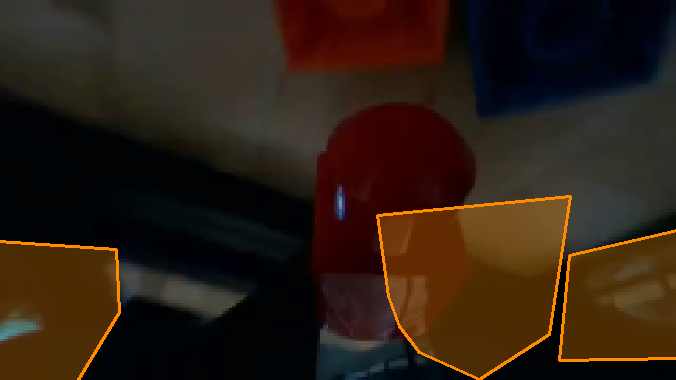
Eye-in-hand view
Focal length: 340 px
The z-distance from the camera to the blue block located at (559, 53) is 7.0 cm.
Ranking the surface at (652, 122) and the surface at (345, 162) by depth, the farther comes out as the surface at (652, 122).
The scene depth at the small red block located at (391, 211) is 6.4 cm.
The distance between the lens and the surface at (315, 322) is 8.0 cm.
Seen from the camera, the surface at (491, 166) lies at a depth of 12.2 cm.
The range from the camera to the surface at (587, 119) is 10.2 cm.
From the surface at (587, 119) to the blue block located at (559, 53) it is 4.5 cm.
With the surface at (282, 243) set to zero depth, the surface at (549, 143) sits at -3.4 cm.
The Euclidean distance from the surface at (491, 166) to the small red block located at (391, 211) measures 7.4 cm.
